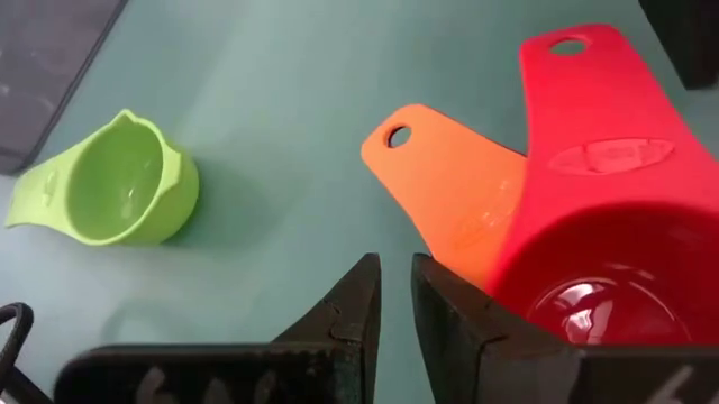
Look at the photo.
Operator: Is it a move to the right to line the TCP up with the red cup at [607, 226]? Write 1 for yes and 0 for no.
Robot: 1
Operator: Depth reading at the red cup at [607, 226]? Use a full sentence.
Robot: The distance from the camera to the red cup at [607, 226] is 3.7 inches.
